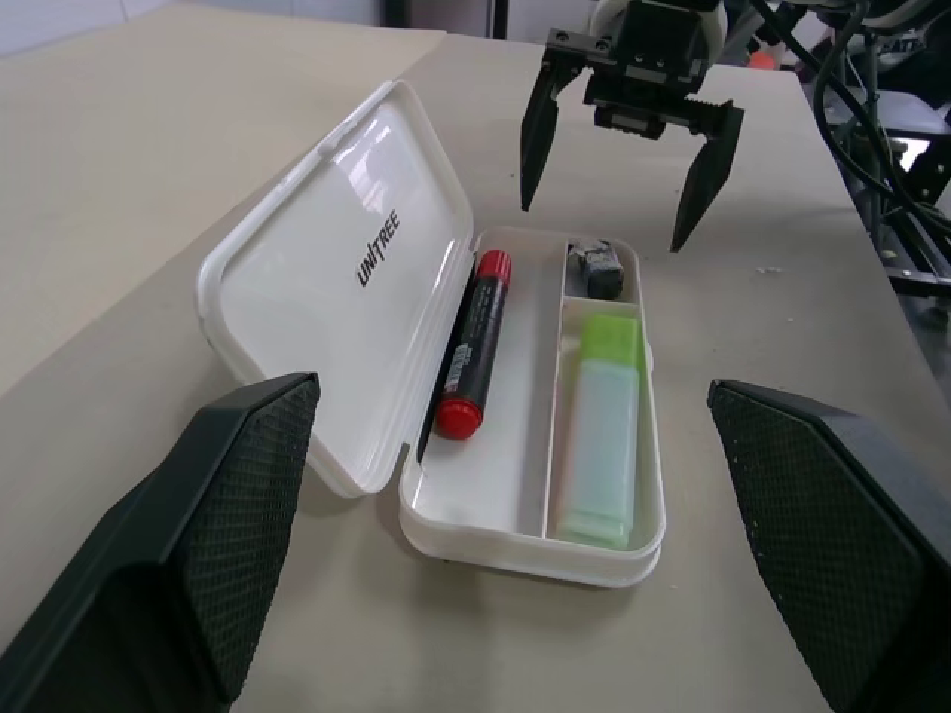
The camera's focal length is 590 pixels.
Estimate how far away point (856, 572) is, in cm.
6.5
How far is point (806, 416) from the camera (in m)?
0.077
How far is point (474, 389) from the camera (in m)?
0.221
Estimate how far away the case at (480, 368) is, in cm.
17.8
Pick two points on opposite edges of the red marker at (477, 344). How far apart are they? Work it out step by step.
True size ≈ 1.5 cm
Edges: (459, 340), (495, 348)
Size in pixels = √((495 - 459)² + (348 - 340)²) = 37 px
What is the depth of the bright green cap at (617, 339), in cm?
23.8
